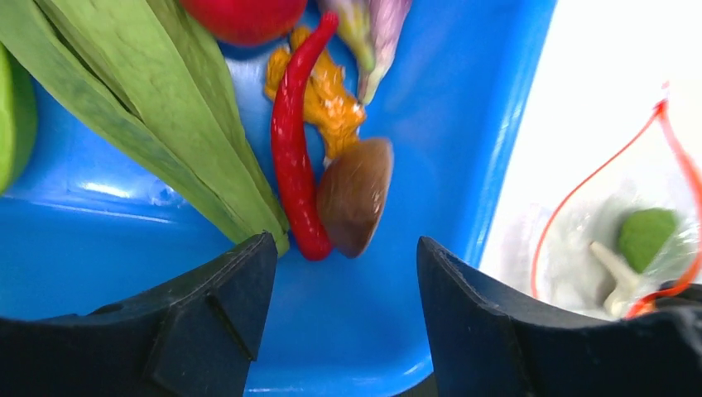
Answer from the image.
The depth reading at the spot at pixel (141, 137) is seven inches.
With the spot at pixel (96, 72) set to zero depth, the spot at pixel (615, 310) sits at nine inches.
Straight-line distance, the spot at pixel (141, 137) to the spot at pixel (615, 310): nineteen inches.
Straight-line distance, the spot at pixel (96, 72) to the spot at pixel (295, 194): five inches.
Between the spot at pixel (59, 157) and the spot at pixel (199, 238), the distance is four inches.
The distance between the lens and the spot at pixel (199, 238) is ten inches.
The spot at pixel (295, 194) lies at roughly nine inches from the camera.
